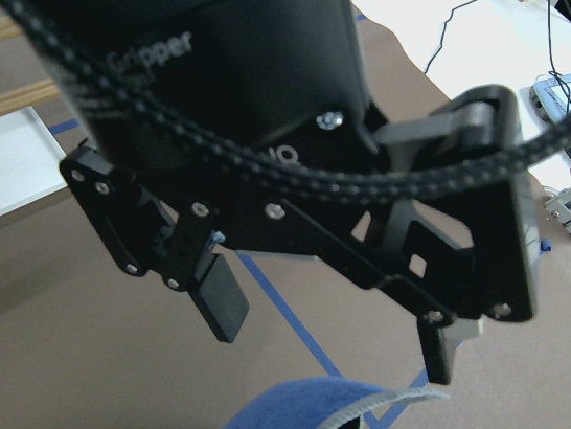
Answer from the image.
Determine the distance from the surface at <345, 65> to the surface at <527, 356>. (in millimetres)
roughly 495 millimetres
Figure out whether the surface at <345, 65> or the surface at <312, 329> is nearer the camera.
the surface at <345, 65>
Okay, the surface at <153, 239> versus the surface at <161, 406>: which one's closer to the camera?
the surface at <153, 239>
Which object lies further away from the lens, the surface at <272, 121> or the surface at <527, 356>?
the surface at <527, 356>
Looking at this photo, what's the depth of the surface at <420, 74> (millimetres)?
roughly 693 millimetres
